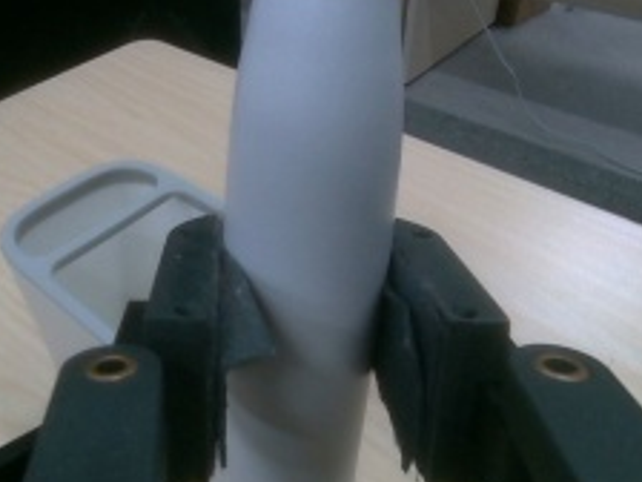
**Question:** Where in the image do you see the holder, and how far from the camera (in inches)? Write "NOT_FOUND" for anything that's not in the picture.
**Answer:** (93,248), 9.4 inches

